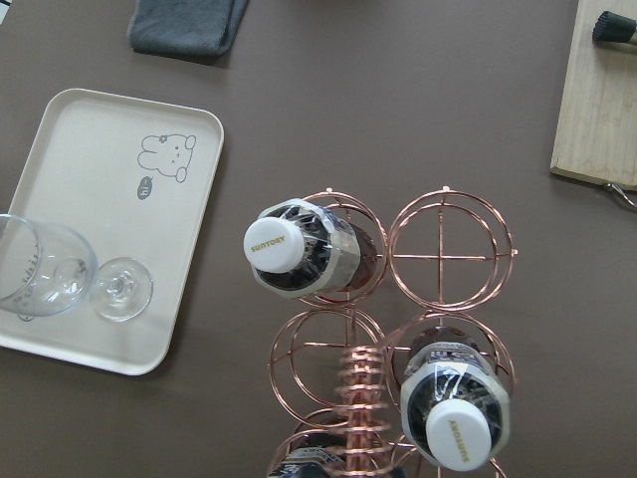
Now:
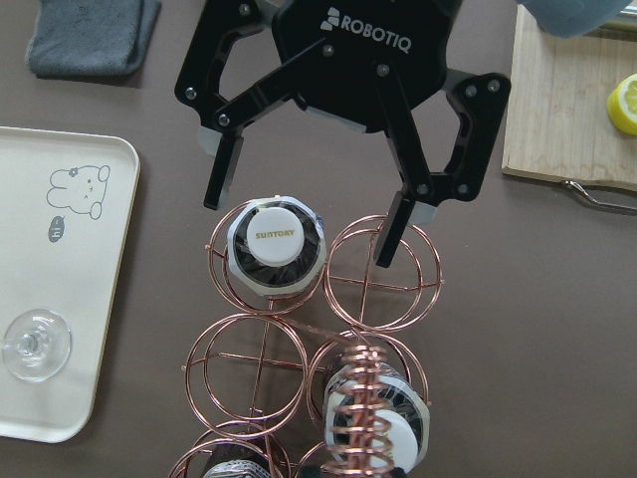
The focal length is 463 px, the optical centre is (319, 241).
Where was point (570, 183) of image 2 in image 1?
[612, 186]
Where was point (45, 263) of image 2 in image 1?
[133, 217]
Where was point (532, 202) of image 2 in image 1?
[576, 200]
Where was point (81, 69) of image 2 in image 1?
[176, 47]
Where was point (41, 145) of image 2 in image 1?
[135, 112]
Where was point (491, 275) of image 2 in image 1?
[534, 262]
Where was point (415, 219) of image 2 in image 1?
moved
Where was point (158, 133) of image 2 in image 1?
[241, 111]
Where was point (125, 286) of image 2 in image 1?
[204, 243]
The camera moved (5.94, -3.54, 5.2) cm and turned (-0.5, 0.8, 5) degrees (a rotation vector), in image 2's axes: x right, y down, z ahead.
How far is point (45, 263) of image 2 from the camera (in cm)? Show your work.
Same point in image 1: (133, 217)
Lens distortion: small
Without the rotation = (133, 217) rotated by (0.5, -0.8, -5) degrees = (124, 229)
Shift in x = 124 - 45 = 79 px
Pixels from centre = 124 - 319 = -195 px
Depth = (focal length * move right - pixels from centre * move ahead) / shift = (463 * 5.94 - (-195) * 5.2) / 79 = (2750.22 - (-1014)) / 79 = 3764.22 / 79 = 47.6 cm
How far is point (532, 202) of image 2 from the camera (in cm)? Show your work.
Same point in image 1: (576, 200)
Lens distortion: small
Without the rotation = (576, 200) rotated by (0.5, -0.8, -5) degrees = (563, 174)
Shift in x = 563 - 532 = 31 px
Pixels from centre = 563 - 319 = 244 px
Depth = (focal length * move right - pixels from centre * move ahead) / shift = (463 * 5.94 - 244 * 5.2) / 31 = (2750.22 - 1268.8) / 31 = 1481.42 / 31 = 47.8 cm
